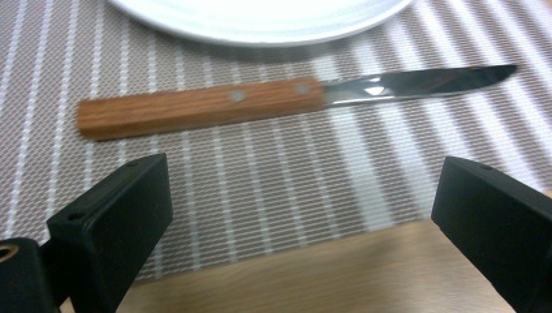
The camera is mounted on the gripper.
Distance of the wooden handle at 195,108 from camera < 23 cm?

Yes

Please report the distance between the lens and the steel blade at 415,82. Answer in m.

0.133 m

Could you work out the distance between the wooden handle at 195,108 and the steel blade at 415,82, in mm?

101 mm

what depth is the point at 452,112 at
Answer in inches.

5.1 in

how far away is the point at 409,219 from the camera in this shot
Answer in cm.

10.9 cm

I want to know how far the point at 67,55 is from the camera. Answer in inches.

5.3 in

